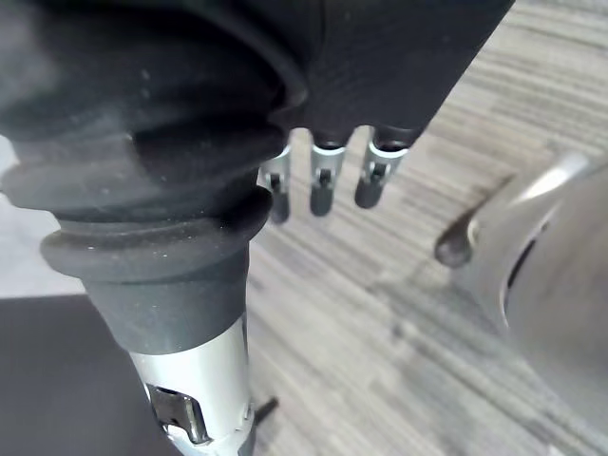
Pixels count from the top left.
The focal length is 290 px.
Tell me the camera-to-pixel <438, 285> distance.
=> 0.54 metres
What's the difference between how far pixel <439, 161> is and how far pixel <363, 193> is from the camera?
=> 0.37 metres
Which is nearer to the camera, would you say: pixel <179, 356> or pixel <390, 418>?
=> pixel <179, 356>
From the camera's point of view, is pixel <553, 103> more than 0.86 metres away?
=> no
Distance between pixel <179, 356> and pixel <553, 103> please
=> 0.67 metres
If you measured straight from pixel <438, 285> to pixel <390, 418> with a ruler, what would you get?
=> 0.28 metres
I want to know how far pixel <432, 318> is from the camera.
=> 0.54 metres
